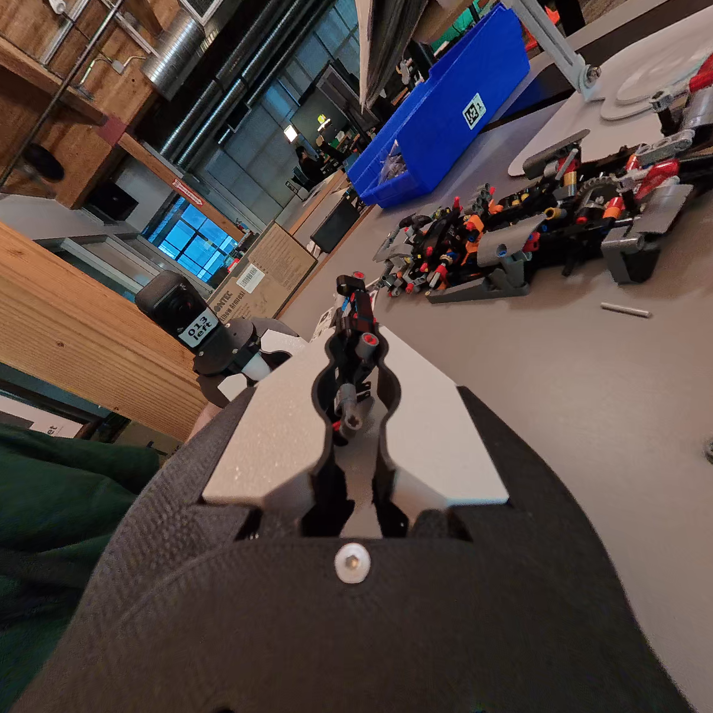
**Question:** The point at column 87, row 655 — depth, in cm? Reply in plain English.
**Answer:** About 4.3 centimetres from the camera.

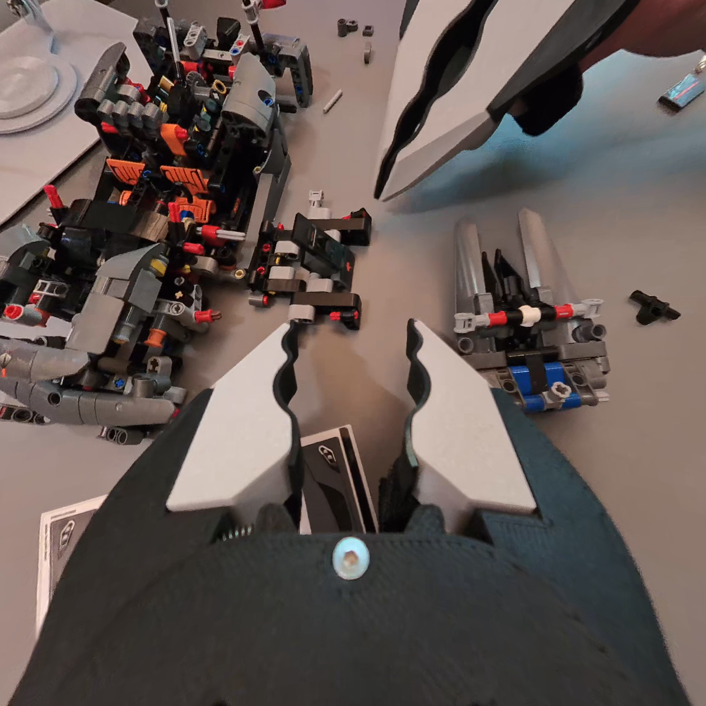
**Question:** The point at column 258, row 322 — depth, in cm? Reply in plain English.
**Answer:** About 17.5 centimetres from the camera.

